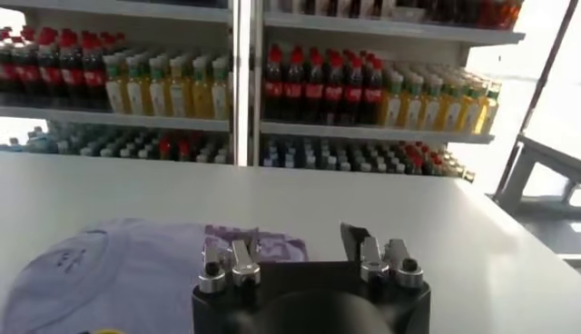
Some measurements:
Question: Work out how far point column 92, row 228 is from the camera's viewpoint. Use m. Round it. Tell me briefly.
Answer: Estimated at 0.4 m.

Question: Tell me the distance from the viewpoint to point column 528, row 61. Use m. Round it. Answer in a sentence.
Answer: The camera is 1.6 m from point column 528, row 61.

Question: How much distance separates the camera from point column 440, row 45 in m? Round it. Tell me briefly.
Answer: About 1.3 m from the camera.

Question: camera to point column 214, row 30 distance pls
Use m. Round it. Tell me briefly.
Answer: Maybe 1.2 m.

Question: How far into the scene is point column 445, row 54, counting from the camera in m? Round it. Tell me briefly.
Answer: Roughly 1.4 m.

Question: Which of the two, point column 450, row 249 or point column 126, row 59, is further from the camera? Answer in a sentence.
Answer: It would be point column 126, row 59.

